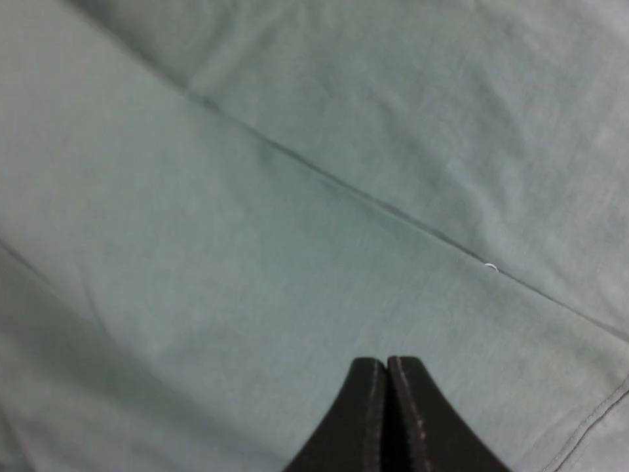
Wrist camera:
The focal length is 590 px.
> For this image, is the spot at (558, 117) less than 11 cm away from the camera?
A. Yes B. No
B
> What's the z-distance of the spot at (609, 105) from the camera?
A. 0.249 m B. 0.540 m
A
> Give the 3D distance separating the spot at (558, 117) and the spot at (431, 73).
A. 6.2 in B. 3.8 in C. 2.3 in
C
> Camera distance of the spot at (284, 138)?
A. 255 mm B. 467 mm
A
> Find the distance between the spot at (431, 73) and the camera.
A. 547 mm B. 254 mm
B
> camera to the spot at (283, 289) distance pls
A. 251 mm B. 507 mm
A
